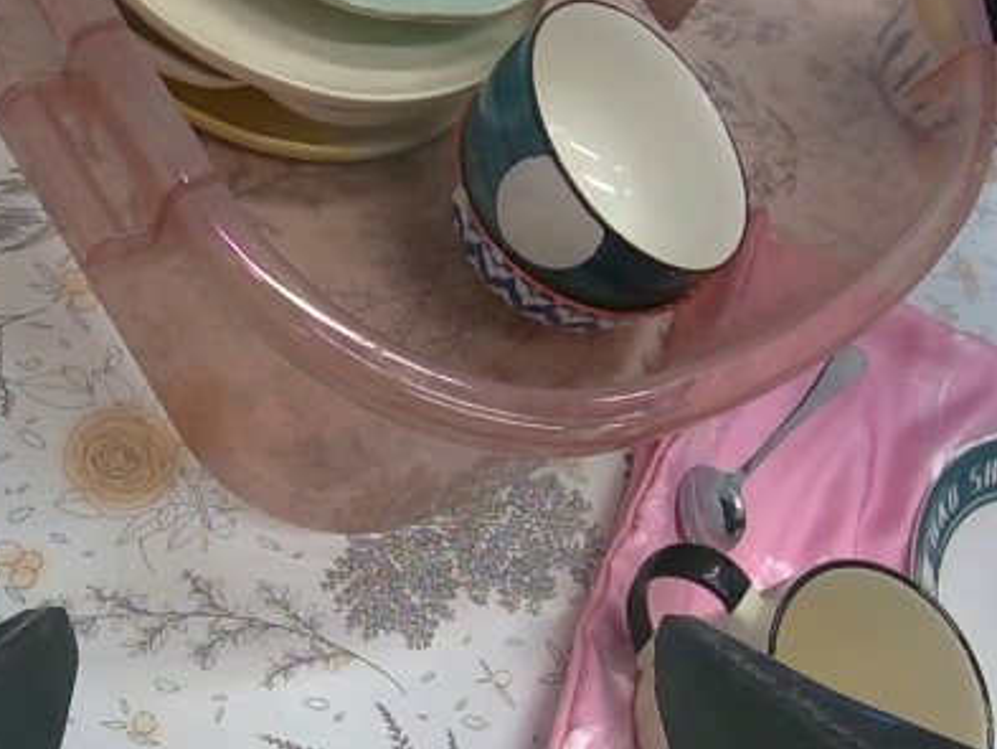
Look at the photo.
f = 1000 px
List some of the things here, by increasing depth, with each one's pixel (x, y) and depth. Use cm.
1. patterned bowl: [516, 285], 37.4 cm
2. yellow plate: [249, 118], 38.8 cm
3. patterned bowl: [594, 156], 40.4 cm
4. metal spoon: [711, 506], 40.4 cm

